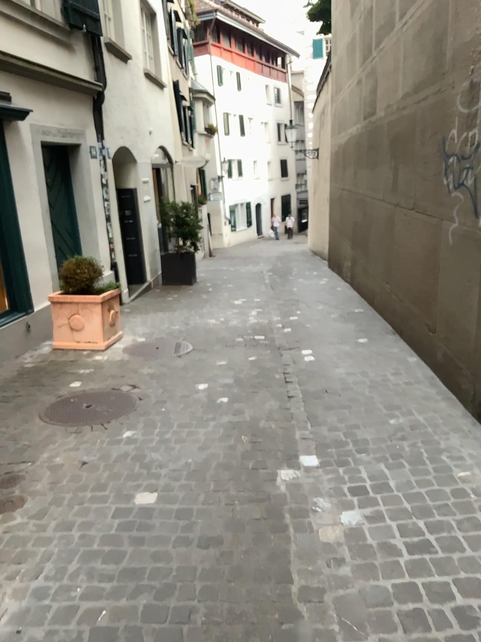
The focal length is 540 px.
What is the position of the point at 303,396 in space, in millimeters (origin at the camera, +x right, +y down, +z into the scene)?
(454, 568, 3969)

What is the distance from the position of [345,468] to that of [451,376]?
4.36 ft

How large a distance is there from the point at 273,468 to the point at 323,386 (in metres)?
1.33

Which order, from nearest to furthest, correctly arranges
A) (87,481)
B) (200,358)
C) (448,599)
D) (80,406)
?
(448,599)
(87,481)
(80,406)
(200,358)

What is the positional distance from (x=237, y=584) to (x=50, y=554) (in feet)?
2.71

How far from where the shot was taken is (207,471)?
2.93 meters

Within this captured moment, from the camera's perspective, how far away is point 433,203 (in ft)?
13.8

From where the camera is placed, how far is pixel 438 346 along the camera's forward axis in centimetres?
396

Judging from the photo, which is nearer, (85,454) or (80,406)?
(85,454)

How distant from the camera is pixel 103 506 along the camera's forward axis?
103 inches

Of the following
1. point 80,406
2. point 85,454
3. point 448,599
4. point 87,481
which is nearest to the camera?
point 448,599

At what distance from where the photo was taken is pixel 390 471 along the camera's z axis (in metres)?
2.83

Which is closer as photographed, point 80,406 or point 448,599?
point 448,599

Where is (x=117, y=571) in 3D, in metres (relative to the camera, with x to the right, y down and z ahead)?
(-0.50, 1.01, 2.16)

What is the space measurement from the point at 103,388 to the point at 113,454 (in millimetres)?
1209

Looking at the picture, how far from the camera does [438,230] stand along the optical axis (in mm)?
4004

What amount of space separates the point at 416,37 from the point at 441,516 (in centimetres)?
394

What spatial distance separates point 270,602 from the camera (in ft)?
6.52

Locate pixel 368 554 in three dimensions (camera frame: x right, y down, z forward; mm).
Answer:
(523, 968, 2221)

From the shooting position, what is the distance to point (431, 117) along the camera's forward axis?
13.8 feet

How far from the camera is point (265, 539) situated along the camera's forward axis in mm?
2342

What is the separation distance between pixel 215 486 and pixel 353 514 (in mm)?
709

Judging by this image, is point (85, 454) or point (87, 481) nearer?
point (87, 481)
